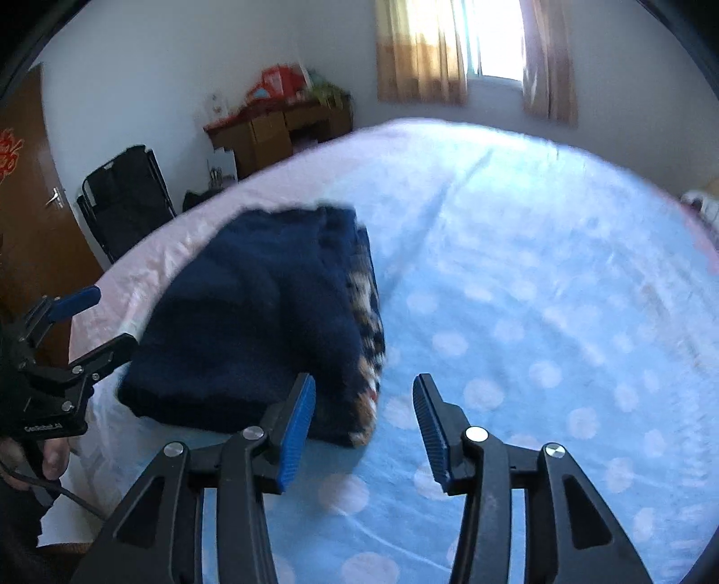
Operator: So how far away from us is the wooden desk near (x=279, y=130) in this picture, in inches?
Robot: 62.0 in
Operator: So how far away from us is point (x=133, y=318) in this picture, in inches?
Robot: 11.6 in
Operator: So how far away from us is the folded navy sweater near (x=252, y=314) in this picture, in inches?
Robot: 8.3 in
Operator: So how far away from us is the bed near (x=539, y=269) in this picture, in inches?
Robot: 11.2 in
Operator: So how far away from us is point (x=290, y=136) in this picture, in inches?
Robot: 69.6 in
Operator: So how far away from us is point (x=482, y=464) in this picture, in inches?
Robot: 2.4 in
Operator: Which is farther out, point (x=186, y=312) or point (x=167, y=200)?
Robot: point (x=167, y=200)
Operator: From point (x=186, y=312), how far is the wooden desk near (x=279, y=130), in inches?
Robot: 74.5 in
